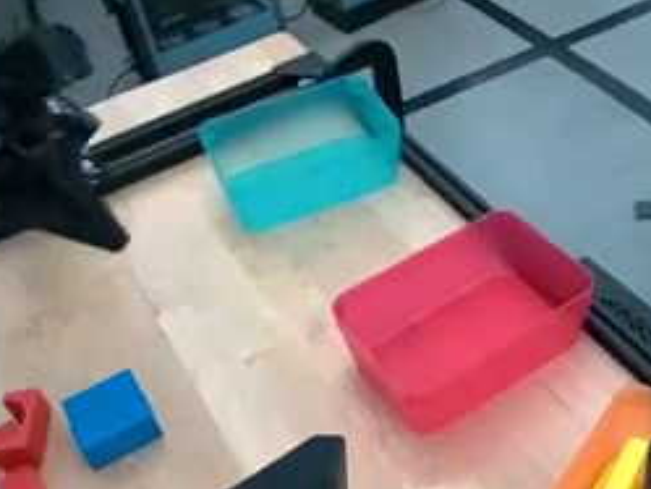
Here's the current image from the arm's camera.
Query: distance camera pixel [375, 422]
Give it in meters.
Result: 0.67
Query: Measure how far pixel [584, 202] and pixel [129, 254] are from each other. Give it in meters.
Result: 1.45
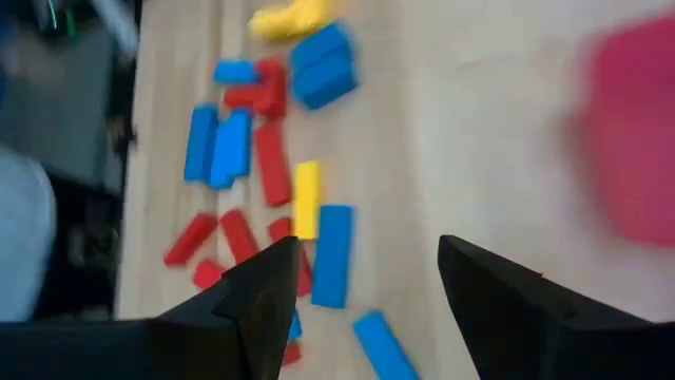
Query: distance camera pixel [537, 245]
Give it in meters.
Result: 0.24
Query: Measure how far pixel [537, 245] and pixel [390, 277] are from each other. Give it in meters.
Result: 0.11
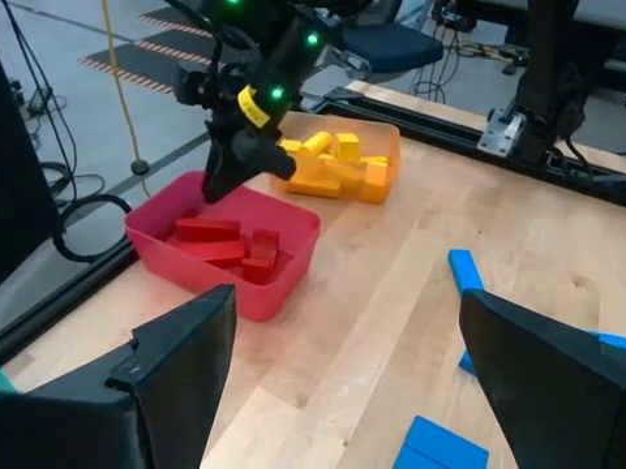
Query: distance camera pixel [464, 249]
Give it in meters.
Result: 0.52
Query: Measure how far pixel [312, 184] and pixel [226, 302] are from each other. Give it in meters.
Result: 0.51
